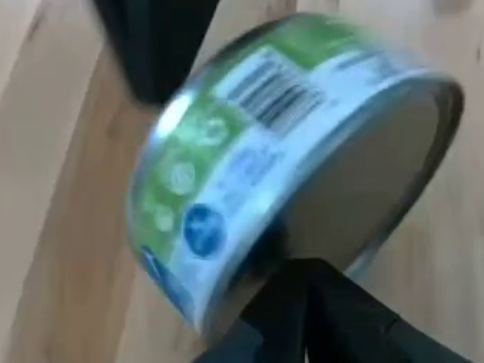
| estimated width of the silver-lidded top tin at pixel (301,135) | 6.7 centimeters |
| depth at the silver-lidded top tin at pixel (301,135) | 8.3 centimeters |
